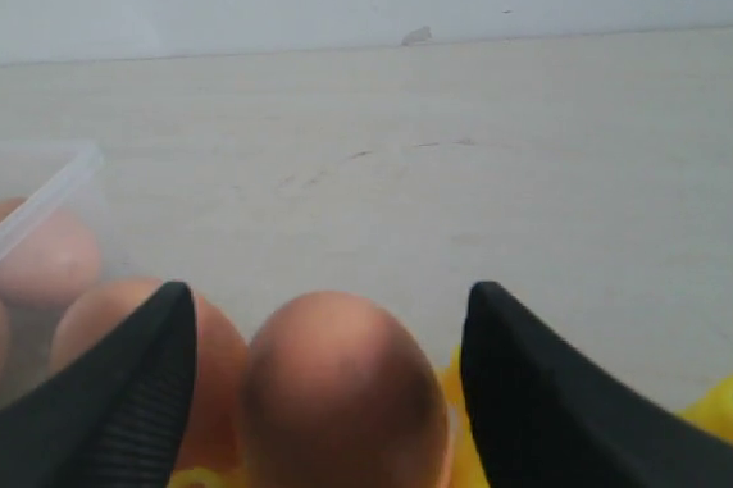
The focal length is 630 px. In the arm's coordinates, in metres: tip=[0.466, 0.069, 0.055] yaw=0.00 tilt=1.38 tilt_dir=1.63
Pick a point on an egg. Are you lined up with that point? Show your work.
Egg: pixel (337, 388)
Going straight down, the gripper lands at: (332, 324)
Offset right in the image ≈ 0.002 m
Offset up in the image ≈ -0.016 m
Image right, in the arm's axes = (cos(yaw), sin(yaw)) = (cos(0.00), sin(0.00)) = (1.000, 0.000)
Image up, in the arm's axes = (-sin(yaw), cos(yaw)) = (0.000, 1.000)
Move = offset right × image right + offset up × image up = 0.002 × (1.000, 0.000) + (-0.016) × (0.000, 1.000) = (0.002, -0.016) m
Target = tip + move = (0.466, 0.069) + (0.002, -0.016) = (0.468, 0.053) m
Length of the move = √(0.002² + (-0.016)²) = 0.016 m
Lined up (within 0.02 m)? 0.016 < 0.02, so yes
